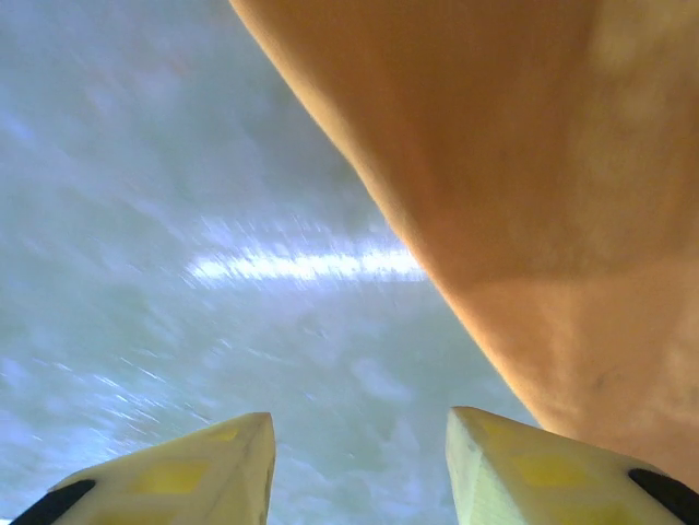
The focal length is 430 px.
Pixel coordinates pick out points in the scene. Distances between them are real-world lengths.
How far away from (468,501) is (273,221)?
89 millimetres

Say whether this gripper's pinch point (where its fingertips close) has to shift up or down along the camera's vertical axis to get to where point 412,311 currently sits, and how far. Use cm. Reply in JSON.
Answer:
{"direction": "up", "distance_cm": 2.1}

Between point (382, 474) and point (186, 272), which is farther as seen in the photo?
point (382, 474)

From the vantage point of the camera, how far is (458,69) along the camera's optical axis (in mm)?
102

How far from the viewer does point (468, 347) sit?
141 millimetres

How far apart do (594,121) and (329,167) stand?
0.07 meters

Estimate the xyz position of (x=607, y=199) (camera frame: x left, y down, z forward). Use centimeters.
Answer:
(-6.8, -1.7, 11.2)

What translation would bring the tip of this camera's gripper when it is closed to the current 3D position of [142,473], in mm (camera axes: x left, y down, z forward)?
(35, -3, -25)

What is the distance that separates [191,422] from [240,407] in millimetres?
27

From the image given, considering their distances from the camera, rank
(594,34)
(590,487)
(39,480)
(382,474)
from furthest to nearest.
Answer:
(39,480) → (382,474) → (594,34) → (590,487)

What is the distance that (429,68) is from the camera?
103mm

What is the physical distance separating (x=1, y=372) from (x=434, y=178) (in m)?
0.20

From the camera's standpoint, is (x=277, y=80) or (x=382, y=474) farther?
(x=382, y=474)

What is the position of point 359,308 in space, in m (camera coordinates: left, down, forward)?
(-0.002, 0.015, 0.140)

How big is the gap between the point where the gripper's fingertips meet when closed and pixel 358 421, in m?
0.07

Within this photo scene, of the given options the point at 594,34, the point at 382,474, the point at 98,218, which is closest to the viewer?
the point at 594,34

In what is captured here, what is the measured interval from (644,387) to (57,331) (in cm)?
21.3

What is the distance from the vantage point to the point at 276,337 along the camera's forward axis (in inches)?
5.91

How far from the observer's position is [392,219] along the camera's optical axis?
0.400 ft

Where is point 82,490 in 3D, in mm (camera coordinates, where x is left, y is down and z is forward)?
(40, 33, 62)

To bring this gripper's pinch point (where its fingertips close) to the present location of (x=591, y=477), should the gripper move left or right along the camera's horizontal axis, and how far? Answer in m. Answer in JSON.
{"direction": "right", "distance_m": 0.034}

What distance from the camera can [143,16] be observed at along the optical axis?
0.11 metres

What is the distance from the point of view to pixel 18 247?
0.484 feet

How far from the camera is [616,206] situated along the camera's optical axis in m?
0.11

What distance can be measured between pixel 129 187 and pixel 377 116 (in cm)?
8.0

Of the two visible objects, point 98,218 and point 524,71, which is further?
point 98,218

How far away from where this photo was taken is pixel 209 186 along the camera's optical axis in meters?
0.13
